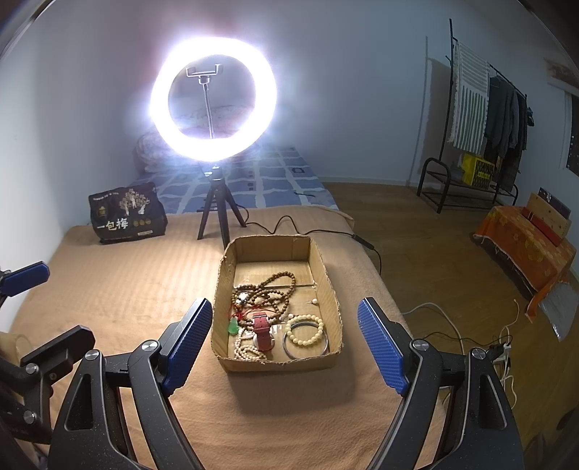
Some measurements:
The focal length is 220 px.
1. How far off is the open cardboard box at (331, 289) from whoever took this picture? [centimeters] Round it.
Roughly 34 centimeters.
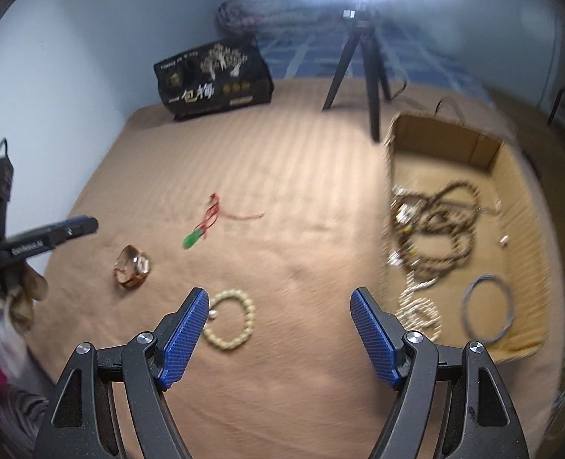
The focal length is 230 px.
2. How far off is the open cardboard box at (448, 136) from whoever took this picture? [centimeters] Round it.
Roughly 23 centimeters.
